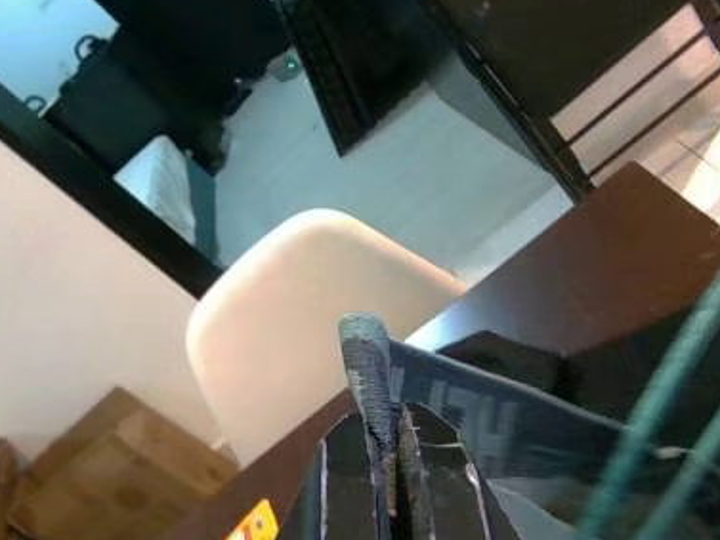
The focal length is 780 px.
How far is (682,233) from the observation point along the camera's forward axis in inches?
22.00

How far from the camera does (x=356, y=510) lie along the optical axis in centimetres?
8.0

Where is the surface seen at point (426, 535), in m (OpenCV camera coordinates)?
(0.007, 0.027, 0.077)

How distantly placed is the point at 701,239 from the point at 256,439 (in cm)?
53.0

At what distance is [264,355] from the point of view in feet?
2.84

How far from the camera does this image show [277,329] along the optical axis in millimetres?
860

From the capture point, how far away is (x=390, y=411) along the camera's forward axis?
0.325ft

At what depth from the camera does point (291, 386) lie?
86.7 centimetres

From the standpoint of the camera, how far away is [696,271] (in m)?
0.52

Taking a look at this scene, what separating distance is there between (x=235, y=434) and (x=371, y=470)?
82.2 cm

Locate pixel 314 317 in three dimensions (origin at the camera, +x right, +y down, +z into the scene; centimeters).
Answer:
(-5.1, 5.4, 85.5)

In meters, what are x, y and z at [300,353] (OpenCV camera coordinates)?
(-0.067, 0.094, 0.862)

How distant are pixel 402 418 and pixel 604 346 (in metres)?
0.47

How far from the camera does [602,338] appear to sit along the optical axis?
0.54 m

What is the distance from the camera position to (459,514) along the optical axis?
79 mm
